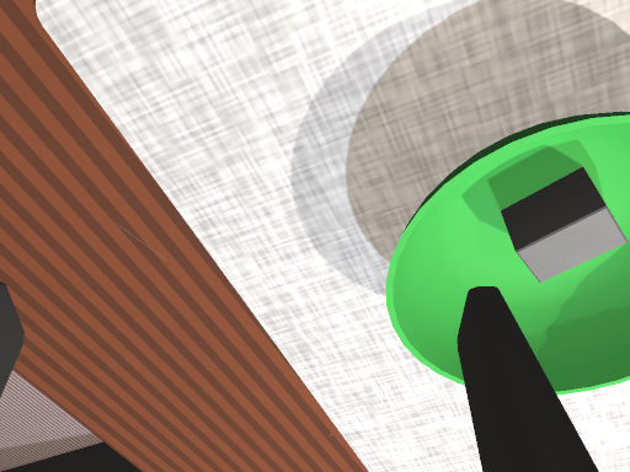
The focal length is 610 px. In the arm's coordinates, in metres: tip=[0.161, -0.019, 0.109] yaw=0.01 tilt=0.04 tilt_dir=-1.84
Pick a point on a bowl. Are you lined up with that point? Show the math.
Bowl: pixel (481, 252)
Spot straight below the gripper: (280, 24)
Error right in the image ≈ 0.095 m
Error up in the image ≈ -0.109 m
Image right, in the arm's axes = (cos(yaw), sin(yaw)) = (cos(0.01), sin(0.01)) = (1.000, 0.010)
Image up, in the arm's axes = (-sin(yaw), cos(yaw)) = (-0.010, 1.000)
Move = error right * image right + error up * image up = 0.095 * (1.000, 0.010) + (-0.109) * (-0.010, 1.000) = (0.096, -0.108) m
Goal = tip + move = (0.161, -0.019) + (0.096, -0.108) = (0.257, -0.127) m
Distance to move = sqrt(0.096^2 + (-0.108)^2) = 0.144 m
Lined up (within 0.02 m)? 0.144 >= 0.02, so no
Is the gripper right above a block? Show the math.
Block: pixel (561, 226)
Spot straight below the gripper: (280, 24)
Error right in the image ≈ 0.114 m
Error up in the image ≈ -0.070 m
Image right, in the arm's axes = (cos(yaw), sin(yaw)) = (cos(0.01), sin(0.01)) = (1.000, 0.010)
Image up, in the arm's axes = (-sin(yaw), cos(yaw)) = (-0.010, 1.000)
Move = error right * image right + error up * image up = 0.114 * (1.000, 0.010) + (-0.070) * (-0.010, 1.000) = (0.115, -0.069) m
Goal = tip + move = (0.161, -0.019) + (0.115, -0.069) = (0.276, -0.088) m
Distance to move = sqrt(0.115^2 + (-0.069)^2) = 0.134 m
Lined up (within 0.02 m)? 0.134 >= 0.02, so no
